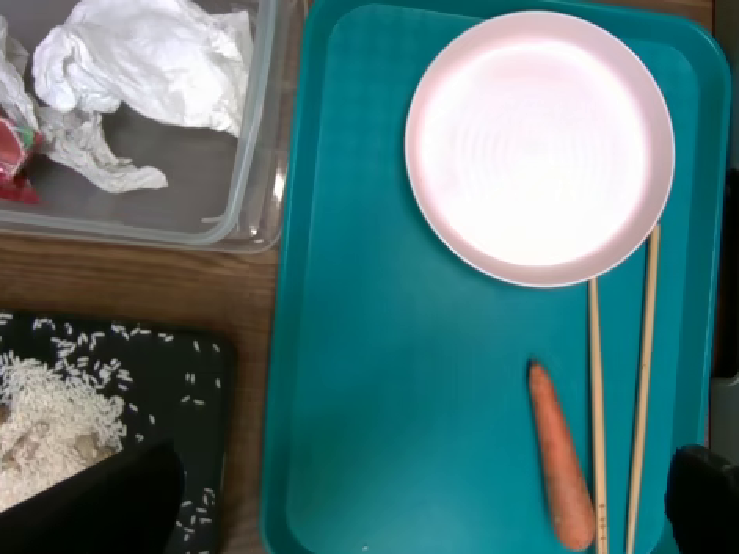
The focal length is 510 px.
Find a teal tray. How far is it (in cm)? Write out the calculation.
Location: (402, 485)
Edge pixels: (280, 272), (713, 304)
Span in pixels = sqrt((713 - 280)**2 + (304 - 272)**2) = 434 px
True span ~ 30.1 cm
Depth = focal length * true span / span in pixels = 510 * 30.1 / 434 = 35.4 cm
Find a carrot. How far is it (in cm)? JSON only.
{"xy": [570, 502], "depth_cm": 33.6}
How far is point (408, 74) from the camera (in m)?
0.353
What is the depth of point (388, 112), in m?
0.351
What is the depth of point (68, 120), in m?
0.308
